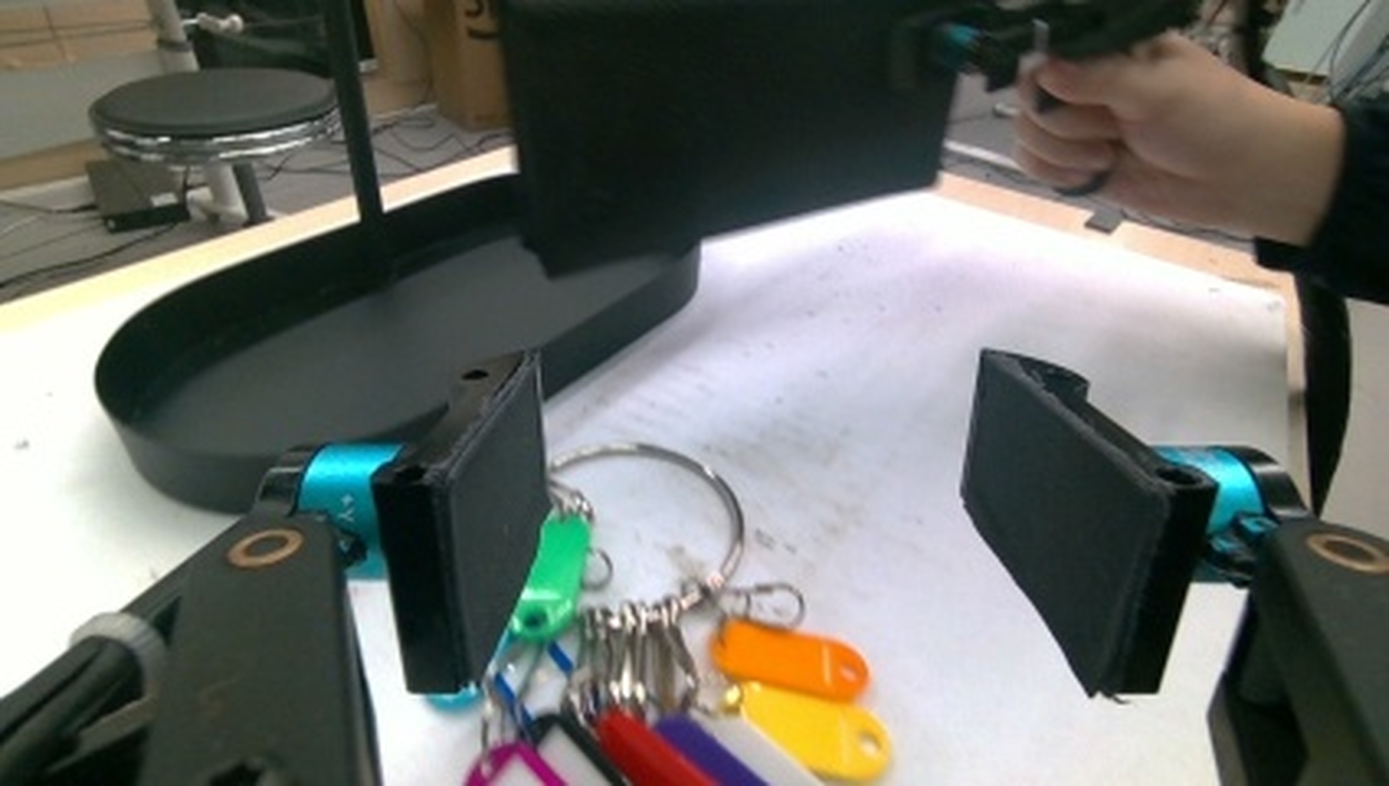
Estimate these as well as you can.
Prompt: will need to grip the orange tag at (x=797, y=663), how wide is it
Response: Around 1.7 cm

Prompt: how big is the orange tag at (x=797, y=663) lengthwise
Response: Around 4.7 cm

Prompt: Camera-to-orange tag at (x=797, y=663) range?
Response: Around 21.1 cm

